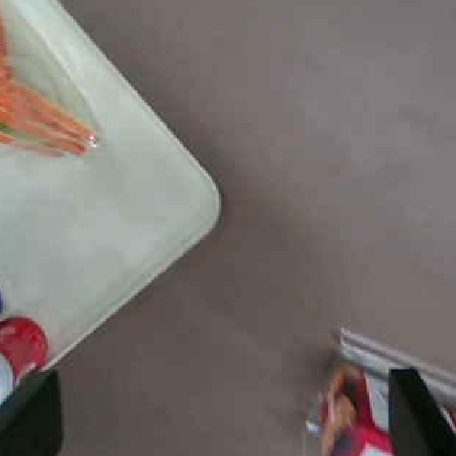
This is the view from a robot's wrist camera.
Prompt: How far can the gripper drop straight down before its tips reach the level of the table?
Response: 312 mm

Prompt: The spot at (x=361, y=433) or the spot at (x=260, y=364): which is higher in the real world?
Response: The spot at (x=361, y=433)

